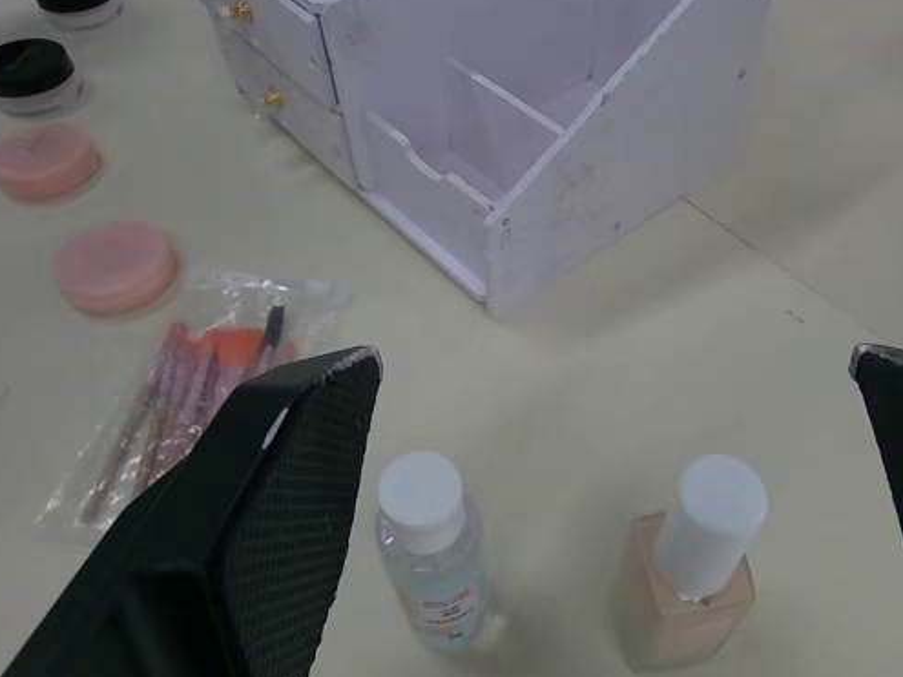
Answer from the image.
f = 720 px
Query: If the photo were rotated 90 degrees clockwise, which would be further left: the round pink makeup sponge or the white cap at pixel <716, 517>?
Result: The white cap
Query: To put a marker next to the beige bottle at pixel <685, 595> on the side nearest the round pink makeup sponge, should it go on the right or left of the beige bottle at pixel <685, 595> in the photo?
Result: Left
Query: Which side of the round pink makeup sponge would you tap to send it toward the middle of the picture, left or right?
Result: Left
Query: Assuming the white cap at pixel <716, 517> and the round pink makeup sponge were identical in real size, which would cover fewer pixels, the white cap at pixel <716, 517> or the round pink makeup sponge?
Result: The round pink makeup sponge
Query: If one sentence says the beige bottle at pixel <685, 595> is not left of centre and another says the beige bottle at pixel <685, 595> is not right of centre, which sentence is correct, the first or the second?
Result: The first
